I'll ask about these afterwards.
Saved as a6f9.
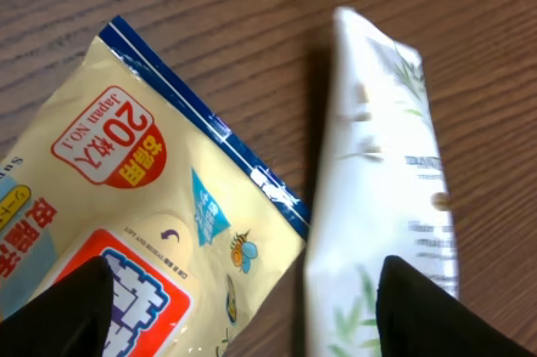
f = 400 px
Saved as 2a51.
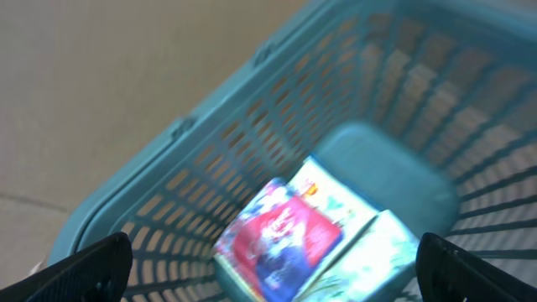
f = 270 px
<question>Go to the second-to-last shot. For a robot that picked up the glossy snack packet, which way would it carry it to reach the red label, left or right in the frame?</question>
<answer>Left</answer>
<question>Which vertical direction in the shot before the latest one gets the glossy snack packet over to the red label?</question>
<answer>Up</answer>
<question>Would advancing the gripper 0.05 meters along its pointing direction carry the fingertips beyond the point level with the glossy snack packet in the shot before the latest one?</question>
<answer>No</answer>
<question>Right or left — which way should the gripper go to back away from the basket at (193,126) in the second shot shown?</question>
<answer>Right</answer>
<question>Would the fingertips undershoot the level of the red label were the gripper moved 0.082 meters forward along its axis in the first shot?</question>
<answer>No</answer>
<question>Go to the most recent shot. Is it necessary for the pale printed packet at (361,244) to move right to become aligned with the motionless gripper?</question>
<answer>No</answer>
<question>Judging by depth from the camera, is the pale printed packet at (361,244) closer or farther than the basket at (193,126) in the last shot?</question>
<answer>Farther</answer>
